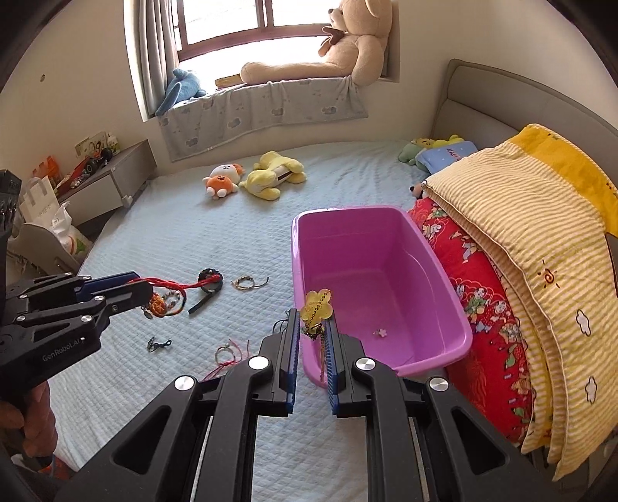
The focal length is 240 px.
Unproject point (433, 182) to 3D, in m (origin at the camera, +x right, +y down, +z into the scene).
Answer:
(0.288, -0.191, 0.480)

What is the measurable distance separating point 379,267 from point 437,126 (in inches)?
44.62

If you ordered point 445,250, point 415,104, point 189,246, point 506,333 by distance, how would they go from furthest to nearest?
point 415,104, point 189,246, point 445,250, point 506,333

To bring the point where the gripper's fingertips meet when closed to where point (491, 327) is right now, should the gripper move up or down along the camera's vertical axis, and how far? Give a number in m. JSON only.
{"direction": "down", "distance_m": 0.062}

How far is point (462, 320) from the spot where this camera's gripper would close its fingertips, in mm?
287

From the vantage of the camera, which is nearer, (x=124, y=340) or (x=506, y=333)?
(x=506, y=333)

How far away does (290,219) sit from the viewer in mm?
772

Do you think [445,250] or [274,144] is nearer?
[445,250]

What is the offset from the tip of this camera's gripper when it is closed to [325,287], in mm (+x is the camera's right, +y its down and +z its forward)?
(36, 22, 451)

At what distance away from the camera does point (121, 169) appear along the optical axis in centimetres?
78.8

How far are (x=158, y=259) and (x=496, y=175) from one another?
971mm

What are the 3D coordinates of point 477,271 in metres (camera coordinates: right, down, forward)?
(0.292, 0.013, 0.341)

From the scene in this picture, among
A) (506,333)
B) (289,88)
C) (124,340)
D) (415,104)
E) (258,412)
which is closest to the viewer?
(258,412)

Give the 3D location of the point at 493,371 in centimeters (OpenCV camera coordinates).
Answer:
(27.1, 16.0, 24.8)

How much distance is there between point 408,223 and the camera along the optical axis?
0.46 m

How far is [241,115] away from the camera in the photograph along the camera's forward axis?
1.04m

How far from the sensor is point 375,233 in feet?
1.75

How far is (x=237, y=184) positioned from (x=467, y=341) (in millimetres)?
975

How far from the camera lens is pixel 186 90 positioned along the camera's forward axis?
3.357 ft

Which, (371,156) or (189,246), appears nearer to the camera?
(189,246)

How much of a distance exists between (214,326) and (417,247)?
1.575ft

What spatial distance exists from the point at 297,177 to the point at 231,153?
0.53 meters

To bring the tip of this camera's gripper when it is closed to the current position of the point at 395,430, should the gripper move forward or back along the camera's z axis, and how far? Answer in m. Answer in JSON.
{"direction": "back", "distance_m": 0.082}

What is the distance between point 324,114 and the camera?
3.613 ft

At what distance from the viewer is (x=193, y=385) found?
6.1 cm

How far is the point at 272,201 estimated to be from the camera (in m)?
0.85

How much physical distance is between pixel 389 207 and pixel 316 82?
95.2cm
